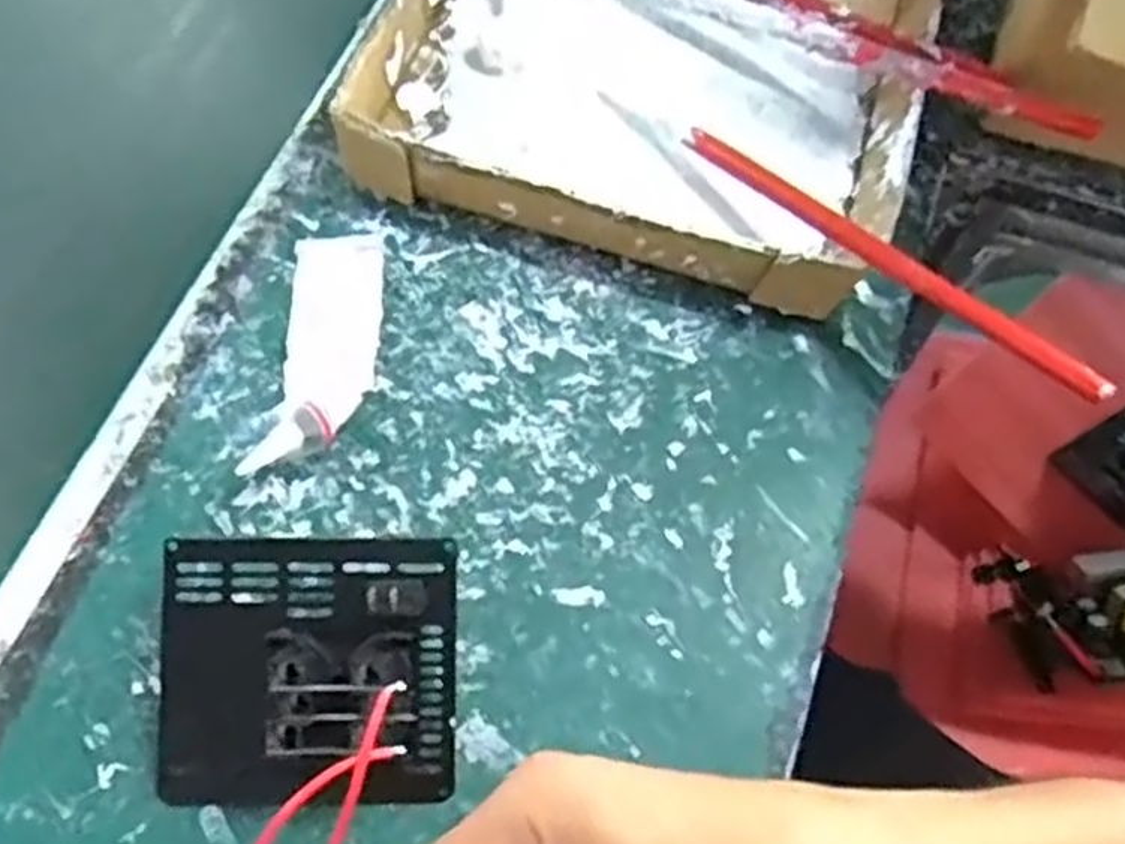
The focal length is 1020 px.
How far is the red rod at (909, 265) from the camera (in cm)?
40.4
